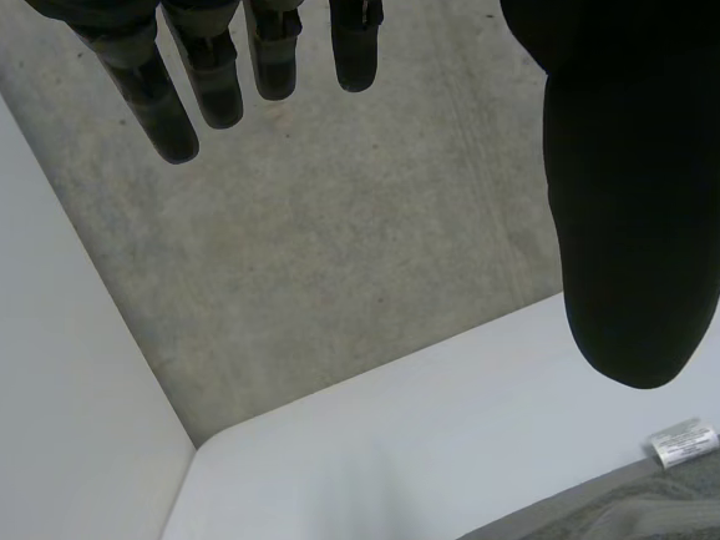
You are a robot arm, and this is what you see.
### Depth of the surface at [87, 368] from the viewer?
Around 59.1 centimetres.

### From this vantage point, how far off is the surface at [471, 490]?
About 44.8 centimetres.

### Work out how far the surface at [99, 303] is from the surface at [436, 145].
My estimate is 51.9 centimetres.

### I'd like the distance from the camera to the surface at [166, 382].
Estimated at 75.1 centimetres.

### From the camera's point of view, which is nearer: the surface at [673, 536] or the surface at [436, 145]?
the surface at [673, 536]

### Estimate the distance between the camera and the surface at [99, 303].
The camera is 67.0 centimetres from the surface at [99, 303].

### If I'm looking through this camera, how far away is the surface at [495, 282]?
Roughly 76.5 centimetres.

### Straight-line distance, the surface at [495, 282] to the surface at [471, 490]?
My estimate is 38.3 centimetres.

